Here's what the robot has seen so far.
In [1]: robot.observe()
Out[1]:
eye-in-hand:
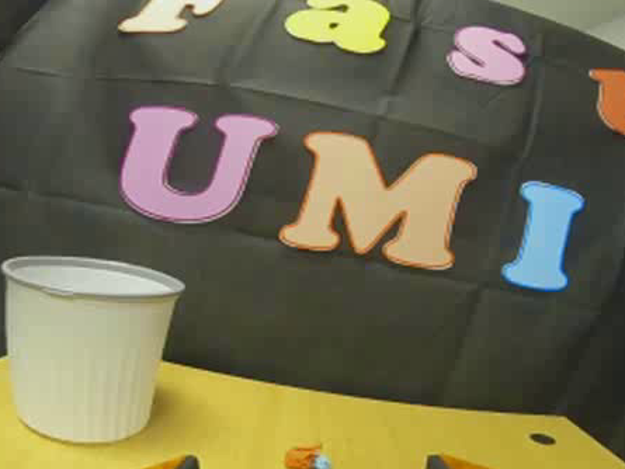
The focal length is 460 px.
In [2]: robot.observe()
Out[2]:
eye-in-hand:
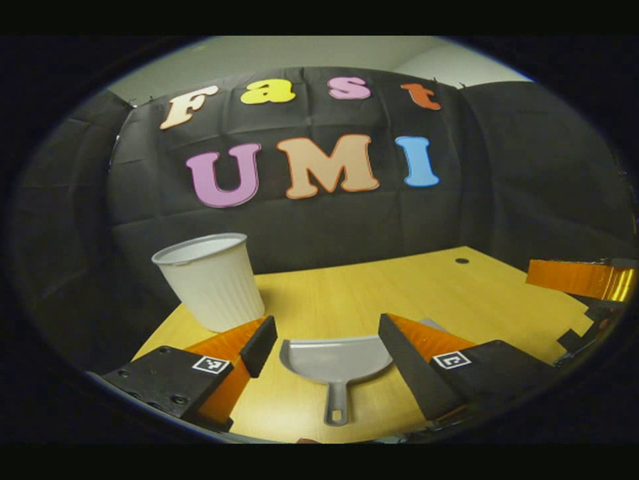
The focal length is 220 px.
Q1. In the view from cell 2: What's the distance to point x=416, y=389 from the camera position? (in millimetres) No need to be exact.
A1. 68 mm

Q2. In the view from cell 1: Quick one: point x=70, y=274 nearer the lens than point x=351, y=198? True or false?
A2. true

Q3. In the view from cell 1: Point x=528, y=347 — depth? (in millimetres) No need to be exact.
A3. 726 mm

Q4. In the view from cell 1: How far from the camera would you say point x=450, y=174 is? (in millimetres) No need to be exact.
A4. 757 mm

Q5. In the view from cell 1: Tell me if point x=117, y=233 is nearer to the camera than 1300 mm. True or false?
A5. true

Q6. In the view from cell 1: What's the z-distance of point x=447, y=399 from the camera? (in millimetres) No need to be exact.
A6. 714 mm

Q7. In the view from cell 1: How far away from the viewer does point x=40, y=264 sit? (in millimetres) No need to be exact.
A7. 483 mm

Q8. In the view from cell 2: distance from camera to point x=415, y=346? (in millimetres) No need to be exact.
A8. 88 mm

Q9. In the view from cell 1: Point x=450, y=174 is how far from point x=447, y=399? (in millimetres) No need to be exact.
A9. 450 mm

